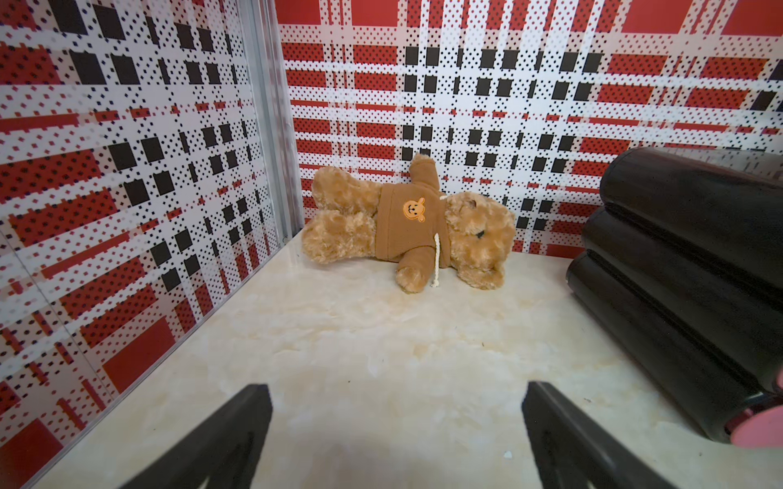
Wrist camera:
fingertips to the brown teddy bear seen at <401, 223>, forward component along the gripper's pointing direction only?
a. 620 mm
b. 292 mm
b
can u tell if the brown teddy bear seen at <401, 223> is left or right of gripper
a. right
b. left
a
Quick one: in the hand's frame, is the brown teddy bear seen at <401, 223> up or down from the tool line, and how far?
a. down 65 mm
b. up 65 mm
a
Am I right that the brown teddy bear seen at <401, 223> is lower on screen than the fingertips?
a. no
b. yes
a
